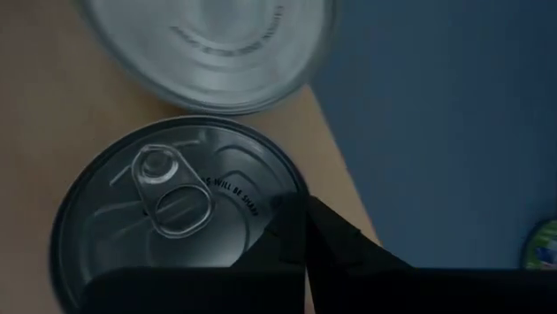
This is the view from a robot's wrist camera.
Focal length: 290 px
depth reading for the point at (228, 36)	10.4 cm
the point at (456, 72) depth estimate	23.5 cm
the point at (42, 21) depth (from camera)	10.0 cm
